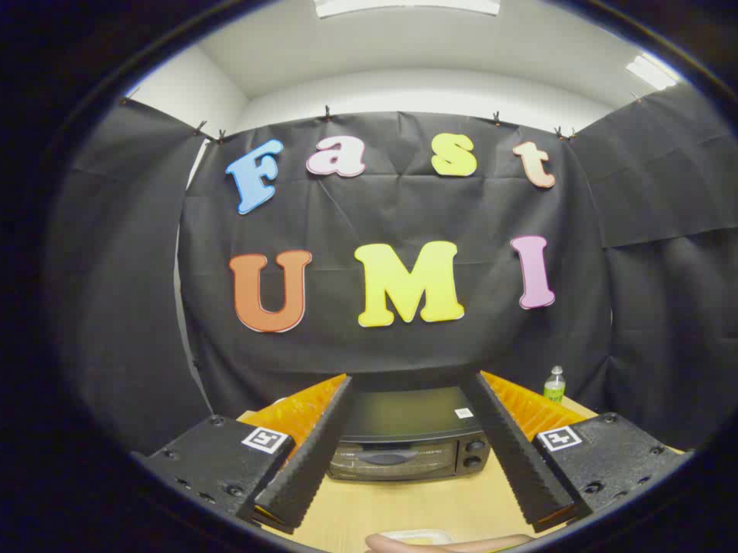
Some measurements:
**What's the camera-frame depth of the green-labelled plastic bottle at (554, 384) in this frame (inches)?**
18.0 inches from the camera.

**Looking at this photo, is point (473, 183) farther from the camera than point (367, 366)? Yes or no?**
Yes

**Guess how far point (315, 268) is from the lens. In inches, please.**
That's 33.0 inches.

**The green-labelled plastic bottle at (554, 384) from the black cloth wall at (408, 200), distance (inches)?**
Looks like 32.9 inches.

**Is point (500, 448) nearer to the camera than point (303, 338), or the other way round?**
Point (500, 448) is the nearer one.

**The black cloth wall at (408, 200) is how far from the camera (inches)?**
34.6 inches from the camera.

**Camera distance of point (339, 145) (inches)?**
Close to 37.3 inches.

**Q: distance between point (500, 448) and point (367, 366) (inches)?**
I get 28.4 inches.

